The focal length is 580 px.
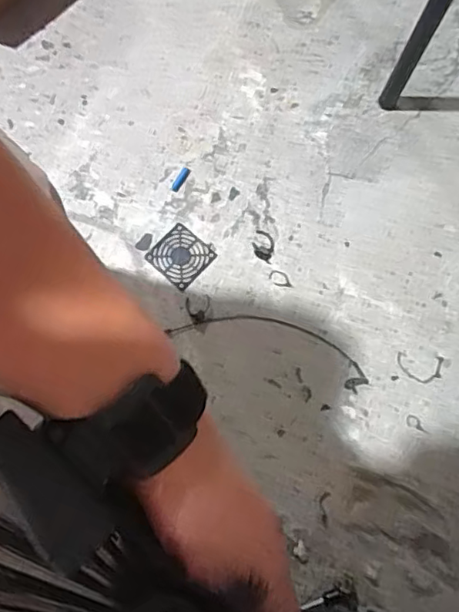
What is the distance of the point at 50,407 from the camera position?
0.25m

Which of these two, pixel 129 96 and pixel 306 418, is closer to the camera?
pixel 306 418

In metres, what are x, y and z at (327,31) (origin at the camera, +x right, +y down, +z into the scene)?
(0.133, -0.375, 0.767)

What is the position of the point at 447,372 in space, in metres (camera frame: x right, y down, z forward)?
(0.229, 0.067, 0.640)

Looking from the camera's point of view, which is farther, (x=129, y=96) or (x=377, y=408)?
(x=129, y=96)

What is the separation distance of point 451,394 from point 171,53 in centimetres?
53.0

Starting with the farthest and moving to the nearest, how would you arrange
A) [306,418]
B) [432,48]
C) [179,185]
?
[432,48]
[179,185]
[306,418]

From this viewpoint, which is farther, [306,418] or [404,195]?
[404,195]

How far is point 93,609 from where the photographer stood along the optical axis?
32.4 cm

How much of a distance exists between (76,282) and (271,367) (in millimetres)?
408

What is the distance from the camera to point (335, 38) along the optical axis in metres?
0.77

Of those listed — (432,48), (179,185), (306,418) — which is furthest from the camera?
(432,48)

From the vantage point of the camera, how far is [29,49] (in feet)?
2.33

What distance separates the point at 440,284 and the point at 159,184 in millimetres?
340

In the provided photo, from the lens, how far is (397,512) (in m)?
0.59

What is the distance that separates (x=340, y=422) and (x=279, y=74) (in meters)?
0.44

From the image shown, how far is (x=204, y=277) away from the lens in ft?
2.12

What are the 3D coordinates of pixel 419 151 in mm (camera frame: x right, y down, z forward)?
(233, -194, 721)

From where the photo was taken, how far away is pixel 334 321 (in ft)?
2.12

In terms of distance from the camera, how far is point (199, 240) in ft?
2.16

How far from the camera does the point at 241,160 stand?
2.276 ft

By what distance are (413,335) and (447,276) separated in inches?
3.27

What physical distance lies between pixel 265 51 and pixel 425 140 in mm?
236
